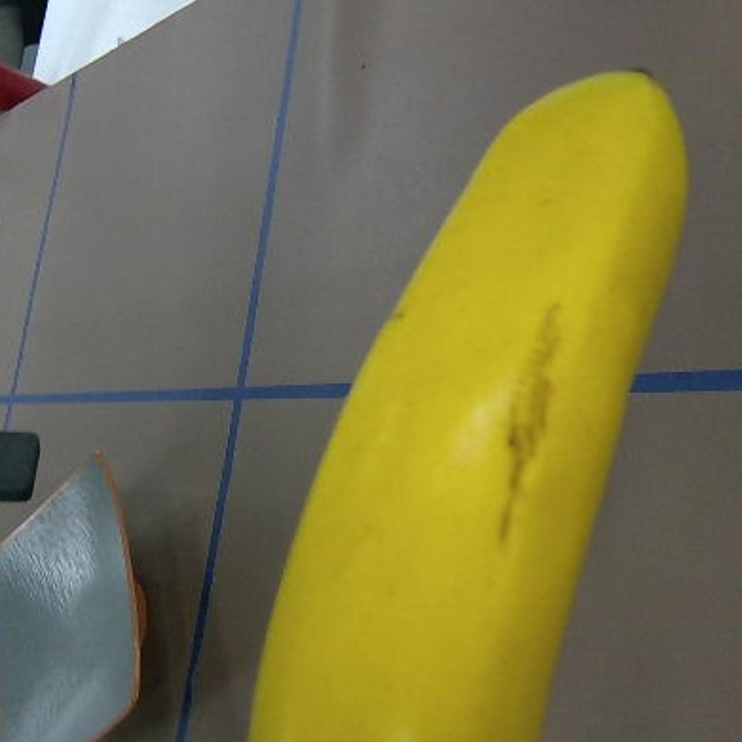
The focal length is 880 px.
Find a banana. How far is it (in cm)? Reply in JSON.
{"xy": [422, 606], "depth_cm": 11.4}
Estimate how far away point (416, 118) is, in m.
0.595
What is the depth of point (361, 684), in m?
0.114
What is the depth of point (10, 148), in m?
1.132
